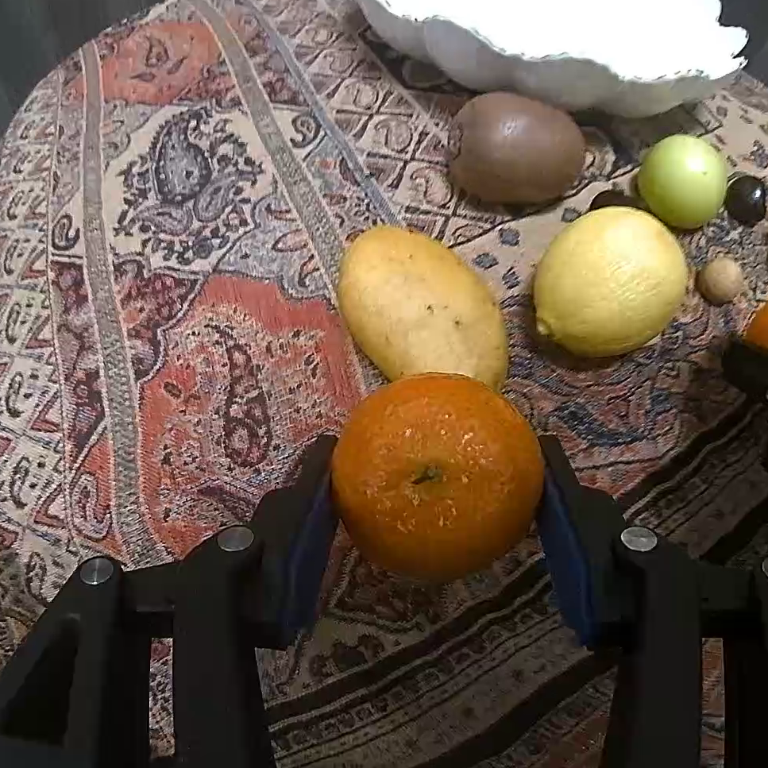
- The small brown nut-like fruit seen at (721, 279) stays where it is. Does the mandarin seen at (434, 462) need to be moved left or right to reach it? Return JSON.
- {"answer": "right"}
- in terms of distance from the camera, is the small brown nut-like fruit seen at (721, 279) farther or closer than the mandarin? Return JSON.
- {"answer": "farther"}
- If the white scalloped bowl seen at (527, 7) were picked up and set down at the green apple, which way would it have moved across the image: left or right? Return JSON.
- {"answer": "right"}
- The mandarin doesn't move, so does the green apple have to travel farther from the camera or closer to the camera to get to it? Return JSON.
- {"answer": "closer"}
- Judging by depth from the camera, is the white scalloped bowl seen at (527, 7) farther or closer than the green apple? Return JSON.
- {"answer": "farther"}
